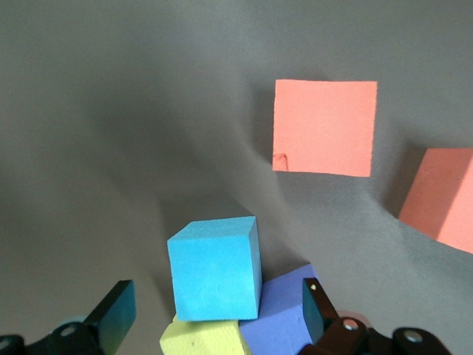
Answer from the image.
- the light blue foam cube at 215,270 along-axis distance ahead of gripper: 1.3 inches
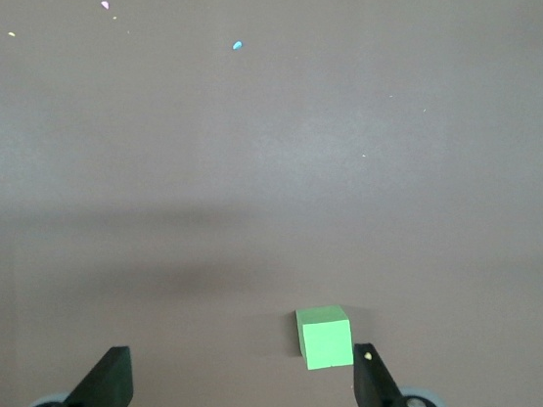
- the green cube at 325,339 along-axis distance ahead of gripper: 11.6 inches
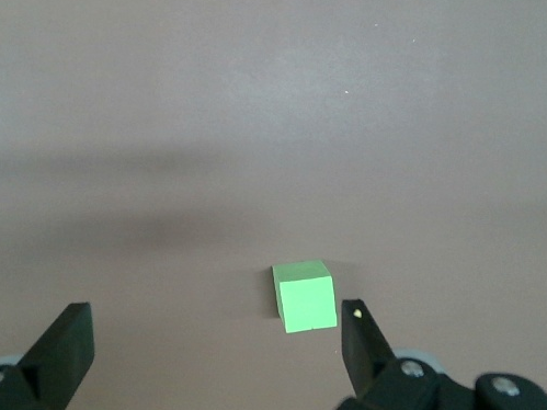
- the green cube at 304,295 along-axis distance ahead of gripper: 11.6 inches
